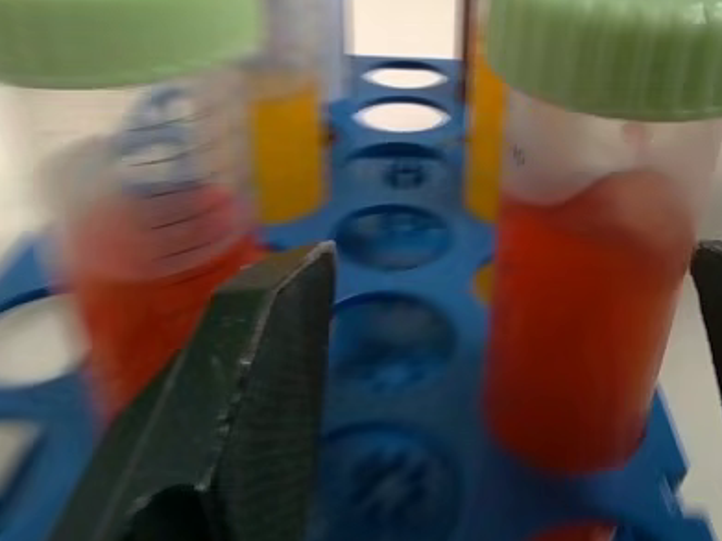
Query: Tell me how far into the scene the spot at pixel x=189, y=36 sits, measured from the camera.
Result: 9.0 centimeters
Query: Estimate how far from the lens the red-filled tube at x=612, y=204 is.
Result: 8.0 centimeters
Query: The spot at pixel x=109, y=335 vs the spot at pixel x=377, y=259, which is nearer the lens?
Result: The spot at pixel x=109, y=335
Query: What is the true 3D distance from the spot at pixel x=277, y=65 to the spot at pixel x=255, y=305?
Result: 10.0 centimeters
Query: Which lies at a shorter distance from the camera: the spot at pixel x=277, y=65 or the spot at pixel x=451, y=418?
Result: The spot at pixel x=451, y=418
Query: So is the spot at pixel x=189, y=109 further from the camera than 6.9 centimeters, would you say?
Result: Yes
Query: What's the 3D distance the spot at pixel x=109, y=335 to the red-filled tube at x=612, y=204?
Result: 7.9 centimeters
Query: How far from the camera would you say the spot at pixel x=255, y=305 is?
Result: 8.2 centimeters
